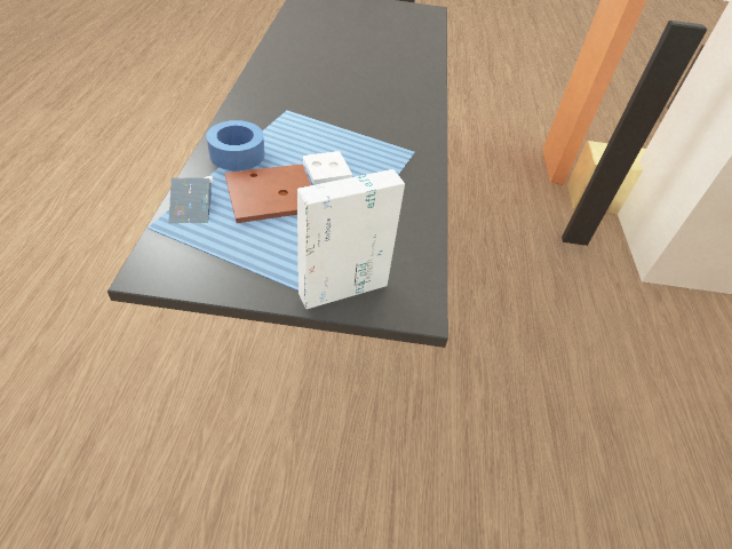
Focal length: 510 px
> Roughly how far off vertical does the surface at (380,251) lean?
0 deg
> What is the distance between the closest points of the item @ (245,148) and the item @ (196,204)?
7.7 centimetres
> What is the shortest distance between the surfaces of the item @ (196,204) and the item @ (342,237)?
24.0 centimetres
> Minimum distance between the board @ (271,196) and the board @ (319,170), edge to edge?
0.8 centimetres
